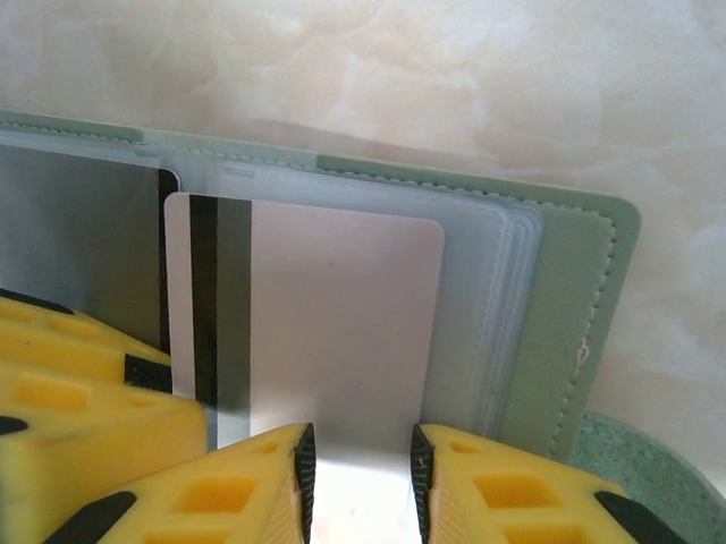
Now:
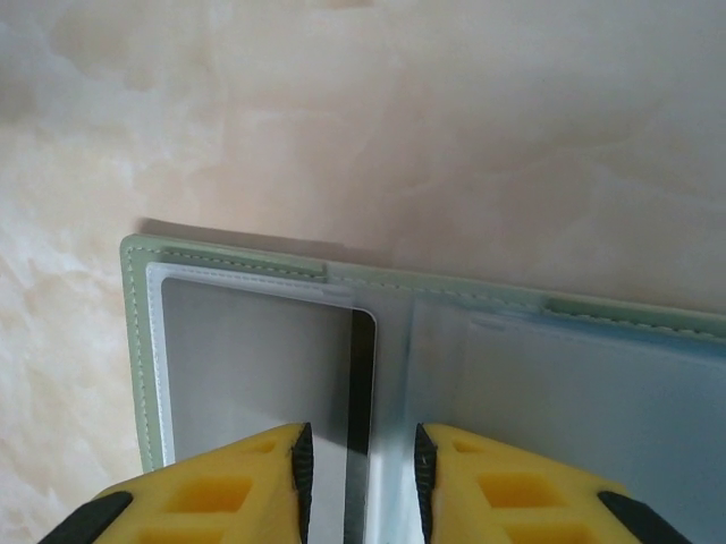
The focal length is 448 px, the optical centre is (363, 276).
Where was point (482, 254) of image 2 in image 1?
[265, 138]
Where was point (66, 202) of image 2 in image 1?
out of view
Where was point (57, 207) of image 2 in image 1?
out of view
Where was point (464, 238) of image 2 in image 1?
[249, 125]
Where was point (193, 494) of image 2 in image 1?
on the gripper
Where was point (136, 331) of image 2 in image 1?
out of view
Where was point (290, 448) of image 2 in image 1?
on the gripper
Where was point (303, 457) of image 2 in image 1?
on the gripper
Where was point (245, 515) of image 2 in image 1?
on the gripper
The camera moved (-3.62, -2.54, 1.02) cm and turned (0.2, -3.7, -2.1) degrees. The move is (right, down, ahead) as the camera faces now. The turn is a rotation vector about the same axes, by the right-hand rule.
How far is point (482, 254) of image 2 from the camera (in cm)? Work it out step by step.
In image 1: (265, 138)
Lens distortion: small
With the camera's turn undone = (265, 138) rotated by (-0.2, 3.7, 2.1) degrees = (300, 138)
Shift in x = 300 - 482 = -182 px
Pixels from centre = 300 - 363 = -63 px
Depth = (focal length · move right - pixels from centre · move ahead) / shift = (448 · (-3.62) - (-63) · 1.02) / (-182) = (-1621.76 - (-64.26)) / (-182) = -1557.5 / (-182) = 8.6 cm
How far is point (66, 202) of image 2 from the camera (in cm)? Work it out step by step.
In image 1: out of view, so can't triangulate
Depth by eye ≈ 12.4 cm
